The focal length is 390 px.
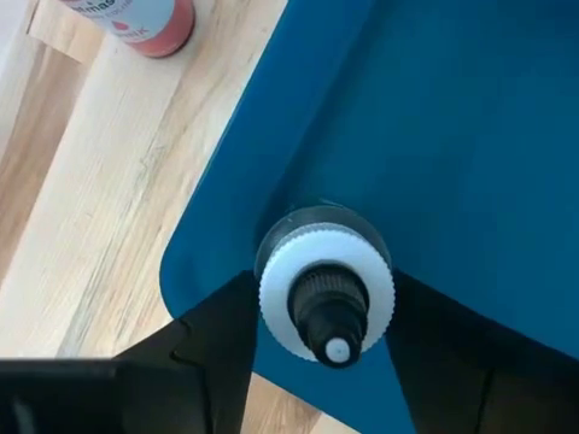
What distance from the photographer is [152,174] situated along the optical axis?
0.18 m

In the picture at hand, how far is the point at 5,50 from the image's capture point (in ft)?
0.63

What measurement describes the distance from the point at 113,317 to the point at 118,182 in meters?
0.07

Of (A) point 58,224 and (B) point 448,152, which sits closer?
(B) point 448,152

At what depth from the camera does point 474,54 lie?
0.521 feet

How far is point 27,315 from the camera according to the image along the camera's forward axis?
0.20m

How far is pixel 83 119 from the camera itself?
18.9 cm

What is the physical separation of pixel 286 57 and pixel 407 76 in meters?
0.07

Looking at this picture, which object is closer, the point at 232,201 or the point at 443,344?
the point at 443,344

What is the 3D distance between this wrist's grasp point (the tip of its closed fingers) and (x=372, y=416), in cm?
4.3

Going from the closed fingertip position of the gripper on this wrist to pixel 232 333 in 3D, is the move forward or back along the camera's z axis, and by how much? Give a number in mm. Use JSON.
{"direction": "back", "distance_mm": 34}

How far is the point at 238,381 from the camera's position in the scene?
0.263 feet

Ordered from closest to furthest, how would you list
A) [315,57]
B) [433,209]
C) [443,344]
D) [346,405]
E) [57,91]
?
[443,344], [346,405], [315,57], [433,209], [57,91]

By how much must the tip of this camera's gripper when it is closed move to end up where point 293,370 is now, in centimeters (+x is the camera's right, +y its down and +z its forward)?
(-0.8, 2.7, 0.9)

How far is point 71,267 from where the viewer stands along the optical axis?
0.642 feet

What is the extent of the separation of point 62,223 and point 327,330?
0.18 meters

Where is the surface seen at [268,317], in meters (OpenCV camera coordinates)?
(-0.004, 0.021, 0.082)

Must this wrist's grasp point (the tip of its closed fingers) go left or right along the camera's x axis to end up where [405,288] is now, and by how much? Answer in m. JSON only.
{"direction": "right", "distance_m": 0.017}

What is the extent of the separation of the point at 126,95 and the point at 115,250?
2.94 inches

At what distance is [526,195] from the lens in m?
0.16

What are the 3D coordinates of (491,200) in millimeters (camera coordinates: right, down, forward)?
(83, -7, 161)

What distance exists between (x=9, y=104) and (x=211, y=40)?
0.11m

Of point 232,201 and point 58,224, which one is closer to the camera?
point 232,201

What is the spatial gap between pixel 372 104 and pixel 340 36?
30mm

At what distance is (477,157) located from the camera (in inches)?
6.35

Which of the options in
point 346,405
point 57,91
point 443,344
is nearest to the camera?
point 443,344

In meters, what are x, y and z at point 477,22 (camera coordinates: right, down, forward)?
(0.076, -0.079, 0.158)
